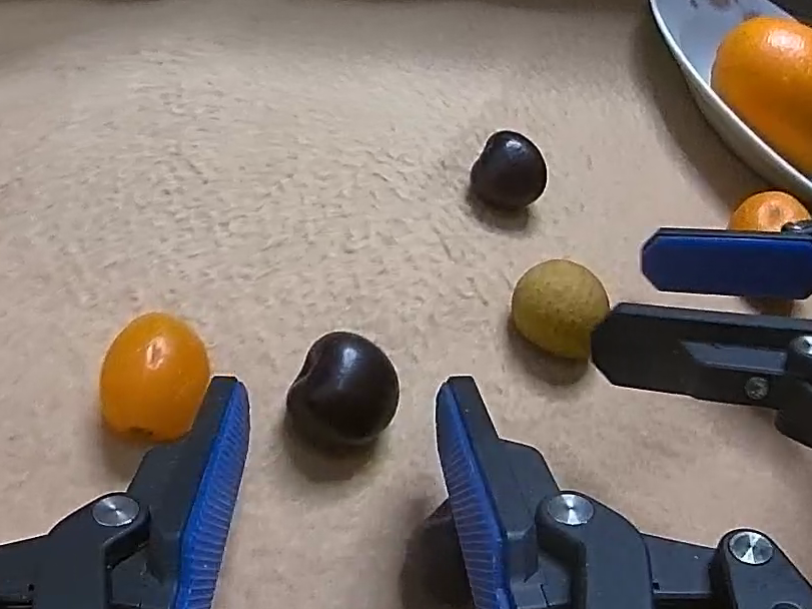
Prompt: Placing cropped thumbnails of the dark round fruit near (346, 390) and the small orange fruit near (157, 367) side by side in their original left-to-right order, which would be at the left end, the dark round fruit near (346, 390) or the small orange fruit near (157, 367)?
Response: the small orange fruit

Prompt: If the small orange fruit near (157, 367) were moved halfway toward the dark round fruit near (346, 390), would it then be left of the dark round fruit near (346, 390) in the camera's view?
Response: yes

